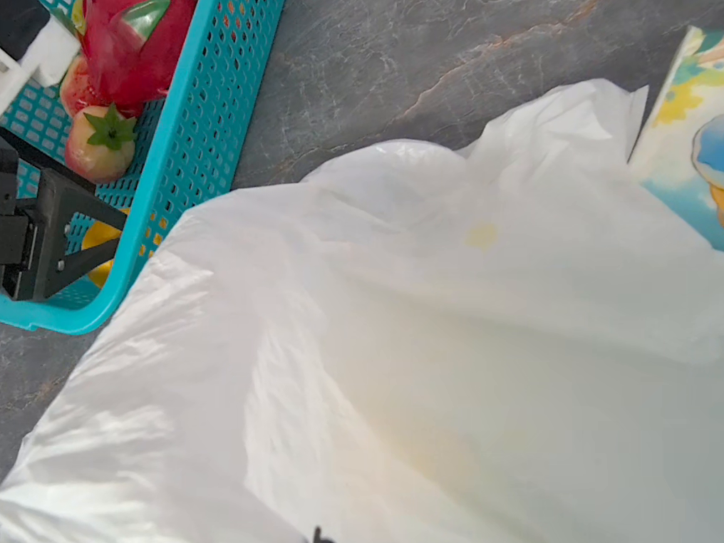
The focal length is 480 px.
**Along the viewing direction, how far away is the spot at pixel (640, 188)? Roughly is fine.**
9 inches

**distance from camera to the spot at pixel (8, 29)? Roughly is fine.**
9 inches

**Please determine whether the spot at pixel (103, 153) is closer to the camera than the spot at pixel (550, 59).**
No

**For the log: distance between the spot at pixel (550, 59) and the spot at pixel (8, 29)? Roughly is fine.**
12 inches

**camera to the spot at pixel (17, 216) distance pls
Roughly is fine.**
9 inches

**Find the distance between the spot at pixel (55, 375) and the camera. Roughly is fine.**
15 inches

